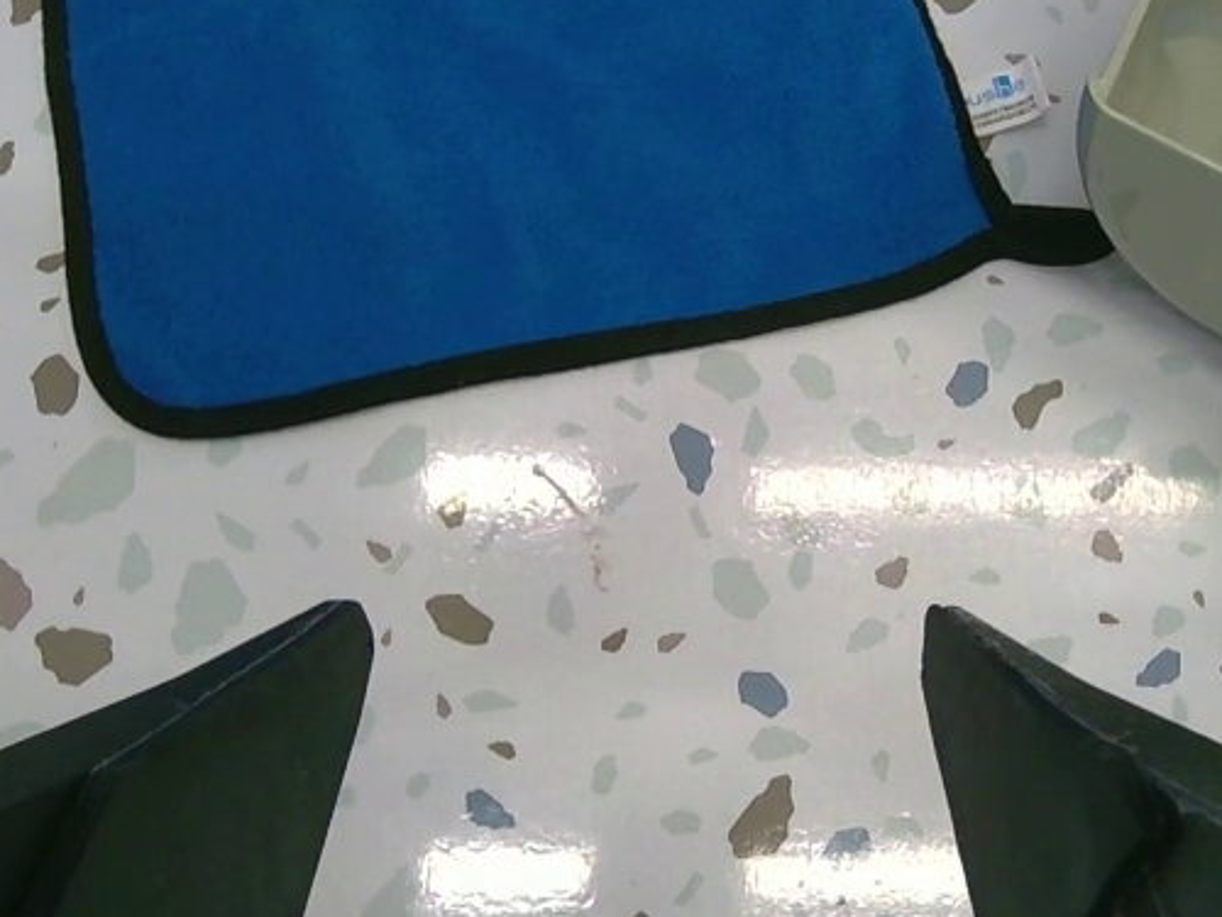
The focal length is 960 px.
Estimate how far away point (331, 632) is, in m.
0.132
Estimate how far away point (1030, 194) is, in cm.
30.8
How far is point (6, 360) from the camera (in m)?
0.292
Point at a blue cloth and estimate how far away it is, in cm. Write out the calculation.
Position in the image: (416, 121)
Edge pixels: (61, 145), (941, 76)
Size in pixels = √((941 − 61)² + (145 − 76)²) = 883 px
Actual size ≈ 28.3 cm
Distance = focal length × actual size / size in pixels = 960 × 28.3 / 883 = 30.8 cm
